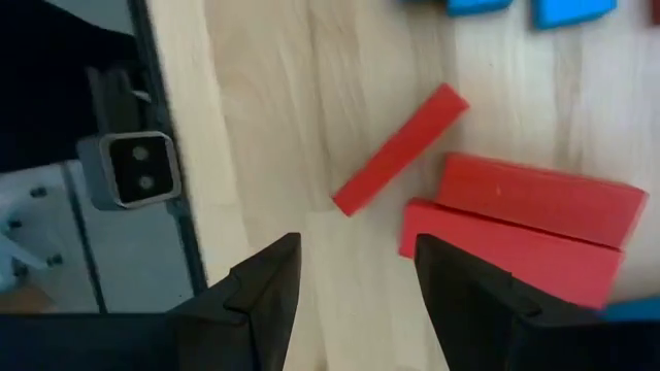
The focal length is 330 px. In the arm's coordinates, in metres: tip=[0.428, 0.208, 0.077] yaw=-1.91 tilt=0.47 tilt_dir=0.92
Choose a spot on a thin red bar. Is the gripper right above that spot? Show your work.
Thin red bar: pixel (400, 152)
Spot straight below the gripper: (412, 195)
Gap right in the image ~ -0.003 m
Gap up in the image ~ 0.023 m
Image right, in the arm's axes = (cos(yaw), sin(yaw)) = (cos(-1.91), sin(-1.91)) = (-0.333, -0.943)
Image up, in the arm's axes = (-sin(yaw), cos(yaw)) = (0.943, -0.333)
Move = gap right * image right + gap up * image up = -0.003 * (-0.333, -0.943) + 0.023 * (0.943, -0.333) = (0.023, -0.005) m
Goal = tip + move = (0.428, 0.208) + (0.023, -0.005) = (0.451, 0.203) m
Distance to move = sqrt(0.023**2 + (-0.005)**2) = 0.024 m
Lined up (within 0.02 m)? 0.024 >= 0.02, so no
